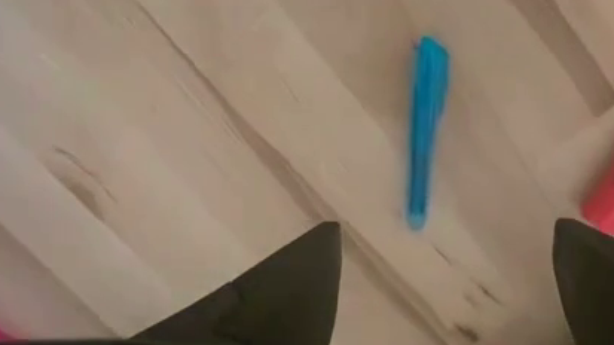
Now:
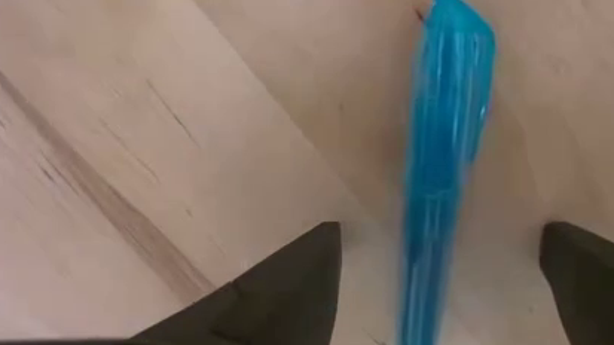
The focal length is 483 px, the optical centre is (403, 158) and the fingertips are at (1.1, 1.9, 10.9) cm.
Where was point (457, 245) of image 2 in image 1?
[436, 157]
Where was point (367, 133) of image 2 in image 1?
[390, 101]
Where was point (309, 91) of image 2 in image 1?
[363, 81]
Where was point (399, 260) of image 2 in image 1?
[406, 162]
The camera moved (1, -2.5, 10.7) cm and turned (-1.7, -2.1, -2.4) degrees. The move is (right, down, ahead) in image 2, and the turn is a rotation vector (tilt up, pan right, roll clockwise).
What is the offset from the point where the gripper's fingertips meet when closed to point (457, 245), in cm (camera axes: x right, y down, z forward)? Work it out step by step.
Match in image 1: (436, 157)
Lens distortion: small
With the camera's turn undone = (436, 157) rotated by (1.7, 2.1, 2.4) degrees = (454, 144)
Shift in y = 144 − 245 = -101 px
Pixels from centre = 144 − 158 = -14 px
Depth = (focal length × move down − pixels from centre × move ahead) ÷ shift = (483 × (-2.5) − (-14) × 10.7) ÷ (-101) = (-1207.5 − (-149.8)) ÷ (-101) = -1057.7 ÷ (-101) = 10.5 cm
Right of the camera = (x − centre x) × depth ÷ focal length = (457 − 403) × 10.5 ÷ 483 = 1.2 cm
Down from the camera = (y − centre y) × depth ÷ focal length = (245 − 158) × 10.5 ÷ 483 = 1.9 cm
From the fingertips = (right, down, depth) − fingertips = (1.2, 1.9, 10.5) − (1.1, 1.9, 10.9) = (0.1, 0.0, -0.4) cm
If I closed now, would that point be between the fingertips? yes
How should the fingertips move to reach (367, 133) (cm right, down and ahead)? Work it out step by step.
Match in image 1: (390, 101)
Lens distortion: small
With the camera's turn undone = (390, 101) rotated by (1.7, 2.1, 2.4) degrees = (410, 86)
Shift in y = 86 − 133 = -47 px
Pixels from centre = 86 − 158 = -72 px
Depth = (focal length × move down − pixels from centre × move ahead) ÷ shift = (483 × (-2.5) − (-72) × 10.7) ÷ (-47) = (-1207.5 − (-770.4)) ÷ (-47) = -437.1 ÷ (-47) = 9.3 cm
Right of the camera = (x − centre x) × depth ÷ focal length = (367 − 403) × 9.3 ÷ 483 = -0.7 cm
Down from the camera = (y − centre y) × depth ÷ focal length = (133 − 158) × 9.3 ÷ 483 = -0.5 cm
From the fingertips = (right, down, depth) − fingertips = (-0.7, -0.5, 9.3) − (1.1, 1.9, 10.9) = (-1.8, -2.4, -1.6) cm
If I closed now, would that point be between the fingertips? no
